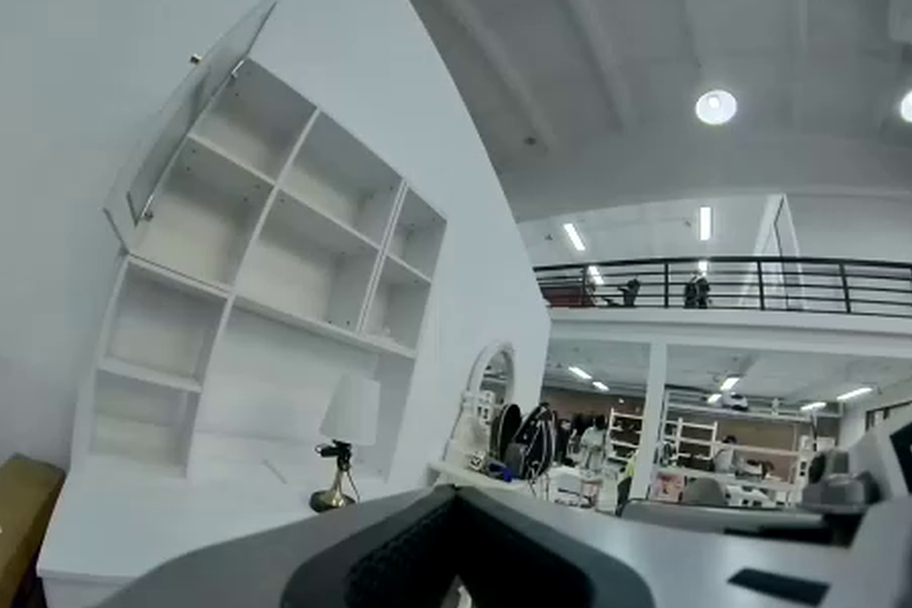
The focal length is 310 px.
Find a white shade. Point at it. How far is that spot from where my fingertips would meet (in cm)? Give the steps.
Where the fingertips would meet: pixel (475, 472), depth ≈ 11.0 cm
White shade: pixel (354, 407), depth ≈ 80.1 cm
Forward = object depth - fingertip depth = 80.1 - 11.0 = 69.1 cm
Right of the fingertips ≈ -28.1 cm
Down from the fingertips ≈ 15.5 cm
Total distance = √(forward² + right² + down²) = √(69.1² + (-28.1)² + 15.5²) = 76.2 cm
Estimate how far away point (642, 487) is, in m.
3.46
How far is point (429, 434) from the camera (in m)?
1.73
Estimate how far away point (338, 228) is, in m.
0.98
